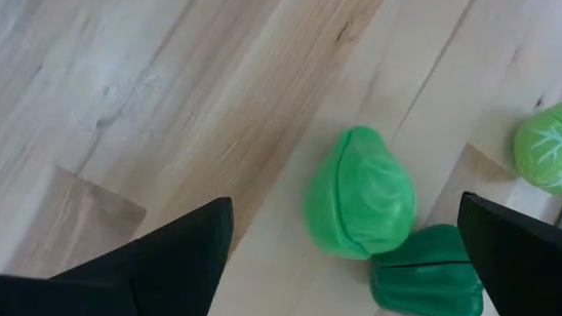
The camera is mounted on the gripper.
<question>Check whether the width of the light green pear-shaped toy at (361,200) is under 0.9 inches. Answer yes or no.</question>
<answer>No.</answer>
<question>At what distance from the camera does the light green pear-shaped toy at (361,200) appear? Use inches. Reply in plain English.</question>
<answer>Along the camera's viewing axis, the light green pear-shaped toy at (361,200) is 5.2 inches out.</answer>
